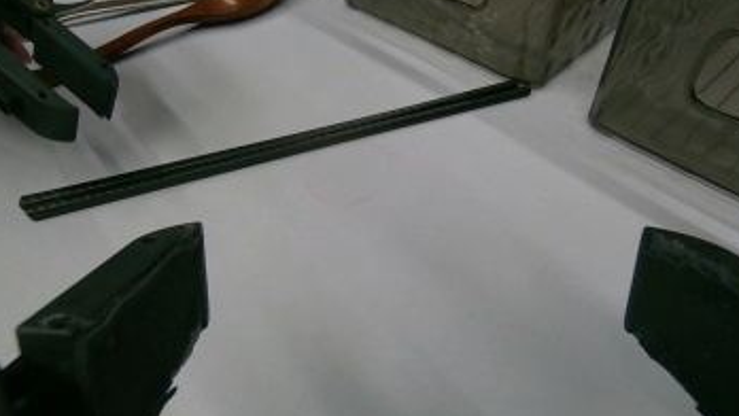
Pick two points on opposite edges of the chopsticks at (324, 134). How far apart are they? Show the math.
True size ≈ 24.6 cm
Edge pixels: (25, 209), (530, 83)
Size in the image = √((530 − 25)² + (209 − 83)²) = 520 px
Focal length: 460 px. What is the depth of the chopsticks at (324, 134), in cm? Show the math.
Depth = focal length × true size / size in the image = 460 × 24.6 / 520 = 21.8 cm
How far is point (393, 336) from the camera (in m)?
0.16
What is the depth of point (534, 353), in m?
0.15
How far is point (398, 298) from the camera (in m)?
0.17
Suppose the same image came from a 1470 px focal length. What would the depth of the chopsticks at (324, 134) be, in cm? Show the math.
Depth = focal length × true size / size in the image = 1470 × 24.6 / 520 = 69.5 cm
